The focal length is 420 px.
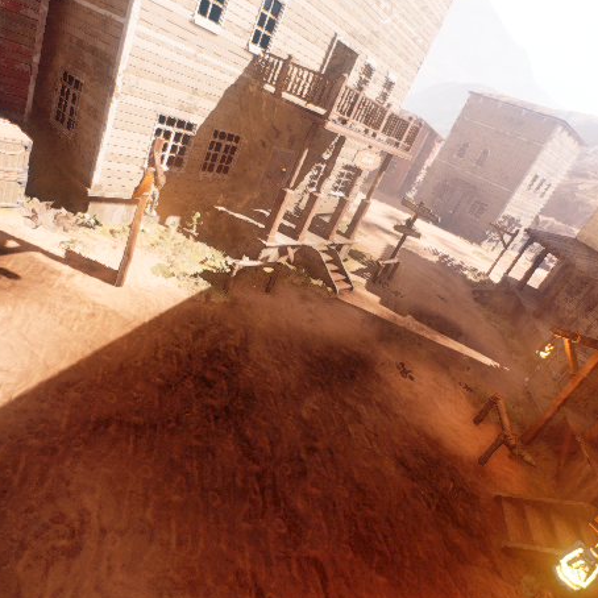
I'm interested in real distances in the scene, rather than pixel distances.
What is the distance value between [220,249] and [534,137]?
32.3 m

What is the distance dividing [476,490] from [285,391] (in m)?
4.07

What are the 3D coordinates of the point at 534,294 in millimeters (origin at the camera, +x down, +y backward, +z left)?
(-324, -22931, -12165)

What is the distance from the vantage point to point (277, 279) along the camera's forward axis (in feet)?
43.2

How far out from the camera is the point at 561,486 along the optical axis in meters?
9.82

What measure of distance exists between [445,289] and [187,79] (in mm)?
15022

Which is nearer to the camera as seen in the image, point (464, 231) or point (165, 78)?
point (165, 78)

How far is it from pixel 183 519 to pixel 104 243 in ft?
24.6

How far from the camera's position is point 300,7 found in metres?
12.1

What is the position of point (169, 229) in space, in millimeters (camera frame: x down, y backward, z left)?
(-2098, -12302, 3918)

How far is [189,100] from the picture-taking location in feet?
36.2

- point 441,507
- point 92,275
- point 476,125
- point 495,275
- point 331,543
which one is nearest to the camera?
point 331,543

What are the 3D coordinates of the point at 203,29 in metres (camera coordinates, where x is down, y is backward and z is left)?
(-6.85, -10.18, 2.44)

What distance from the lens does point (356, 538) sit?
638 centimetres

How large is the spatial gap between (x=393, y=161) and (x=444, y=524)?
130 feet

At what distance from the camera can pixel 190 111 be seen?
37.0 feet

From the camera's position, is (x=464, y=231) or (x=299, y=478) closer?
(x=299, y=478)

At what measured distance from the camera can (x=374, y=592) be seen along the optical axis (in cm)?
580

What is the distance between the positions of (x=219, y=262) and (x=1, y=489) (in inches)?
331

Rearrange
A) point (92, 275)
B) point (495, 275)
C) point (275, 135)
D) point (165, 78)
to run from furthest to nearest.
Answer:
point (495, 275), point (275, 135), point (165, 78), point (92, 275)

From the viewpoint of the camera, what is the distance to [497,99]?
3615 centimetres

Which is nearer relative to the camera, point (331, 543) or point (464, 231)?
point (331, 543)

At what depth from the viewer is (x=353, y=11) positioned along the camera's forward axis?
1377 cm
